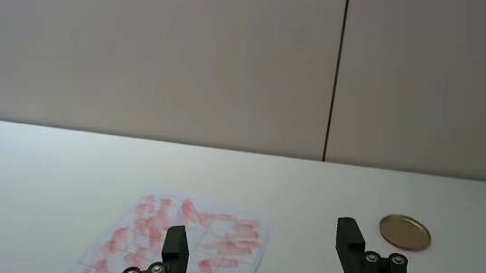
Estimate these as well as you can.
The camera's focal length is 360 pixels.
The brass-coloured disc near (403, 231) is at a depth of 18.9 inches.
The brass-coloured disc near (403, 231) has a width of 2.6 inches.
